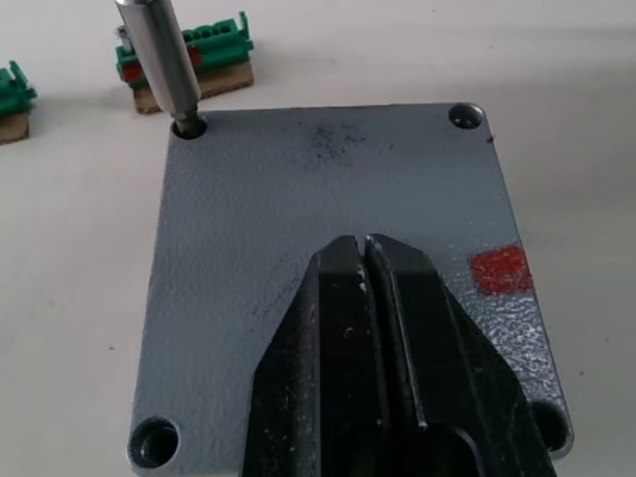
Operator: Which one is closer to the lens, the lid at (x=324, y=196) or the surface at (x=7, y=342), in this image?
Robot: The lid at (x=324, y=196)
Operator: So how far is the surface at (x=90, y=346) from the lid at (x=324, y=196)?
Robot: 0.088 m
Operator: Depth reading at the surface at (x=428, y=129)?
Robot: 0.118 m
